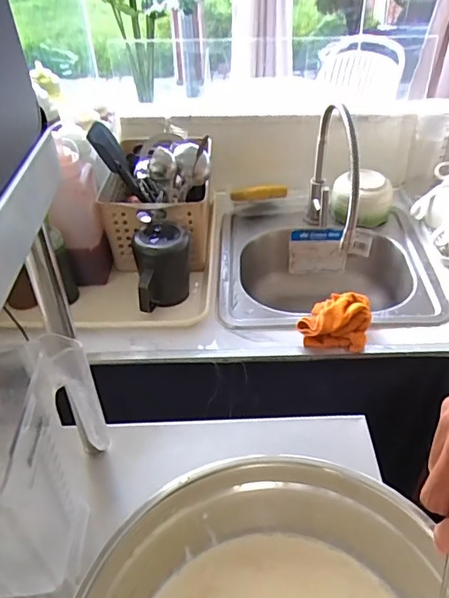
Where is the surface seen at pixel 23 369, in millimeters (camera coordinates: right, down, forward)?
(-171, 61, 445)

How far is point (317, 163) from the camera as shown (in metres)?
0.94

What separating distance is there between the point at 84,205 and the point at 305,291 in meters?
0.46

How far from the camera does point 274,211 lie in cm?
102.3

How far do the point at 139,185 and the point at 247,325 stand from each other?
10.99 inches

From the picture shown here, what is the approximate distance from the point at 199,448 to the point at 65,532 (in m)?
0.18

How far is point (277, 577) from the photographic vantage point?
16.12 inches

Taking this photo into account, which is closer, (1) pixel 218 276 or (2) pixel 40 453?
(2) pixel 40 453

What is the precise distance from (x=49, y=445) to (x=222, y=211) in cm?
72.3

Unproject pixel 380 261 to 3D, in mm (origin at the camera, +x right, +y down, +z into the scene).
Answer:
(298, -71, 974)

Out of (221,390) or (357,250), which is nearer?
(221,390)

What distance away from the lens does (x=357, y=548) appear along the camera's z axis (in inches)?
16.33

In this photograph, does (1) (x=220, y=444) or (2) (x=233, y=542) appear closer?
(2) (x=233, y=542)

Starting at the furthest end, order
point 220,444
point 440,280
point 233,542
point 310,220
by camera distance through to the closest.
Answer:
point 310,220 → point 440,280 → point 220,444 → point 233,542

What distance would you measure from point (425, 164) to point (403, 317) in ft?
1.32

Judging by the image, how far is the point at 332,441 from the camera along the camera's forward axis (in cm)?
59.0

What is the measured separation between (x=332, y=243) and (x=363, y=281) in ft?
0.32

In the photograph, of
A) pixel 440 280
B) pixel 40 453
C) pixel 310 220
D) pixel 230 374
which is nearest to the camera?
pixel 40 453

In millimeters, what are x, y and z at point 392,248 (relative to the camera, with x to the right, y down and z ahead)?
(312, -94, 949)

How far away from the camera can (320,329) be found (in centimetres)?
71.3

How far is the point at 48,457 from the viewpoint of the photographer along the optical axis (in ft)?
1.33

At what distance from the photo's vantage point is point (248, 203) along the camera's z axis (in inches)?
39.85

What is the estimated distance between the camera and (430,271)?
33.96 inches
